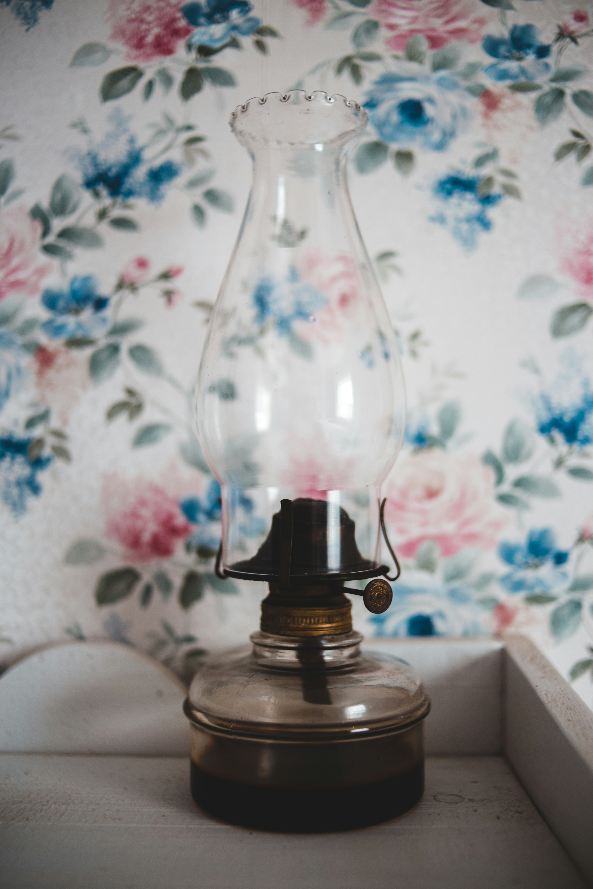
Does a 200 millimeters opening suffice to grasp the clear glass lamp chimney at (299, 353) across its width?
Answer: Yes
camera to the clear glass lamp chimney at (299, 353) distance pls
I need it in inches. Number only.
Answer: 19.6
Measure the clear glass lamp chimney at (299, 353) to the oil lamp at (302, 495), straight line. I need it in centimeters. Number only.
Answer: 9.0
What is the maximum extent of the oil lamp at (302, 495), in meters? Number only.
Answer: 0.399
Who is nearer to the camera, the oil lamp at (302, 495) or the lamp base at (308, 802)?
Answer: lamp base
